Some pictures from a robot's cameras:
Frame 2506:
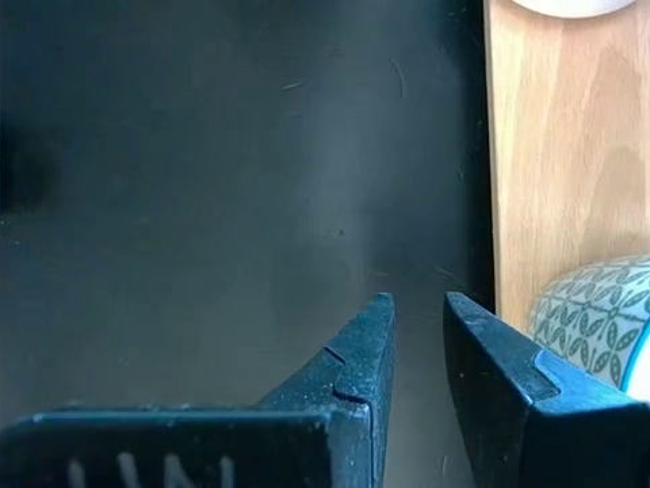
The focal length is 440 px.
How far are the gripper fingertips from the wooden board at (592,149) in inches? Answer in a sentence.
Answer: That's about 5.9 in.
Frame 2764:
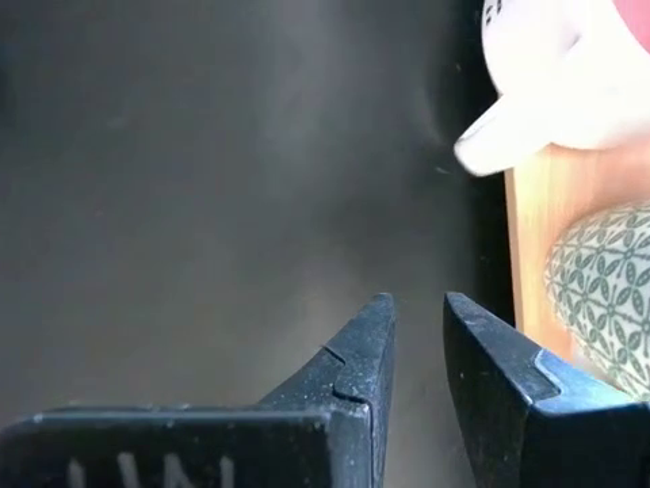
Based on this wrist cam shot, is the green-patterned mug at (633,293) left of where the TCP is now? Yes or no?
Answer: No
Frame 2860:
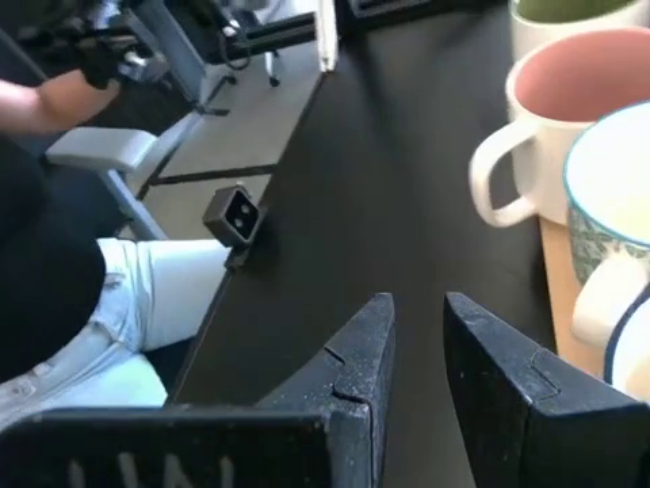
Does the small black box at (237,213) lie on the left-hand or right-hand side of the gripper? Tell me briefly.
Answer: My answer: left.
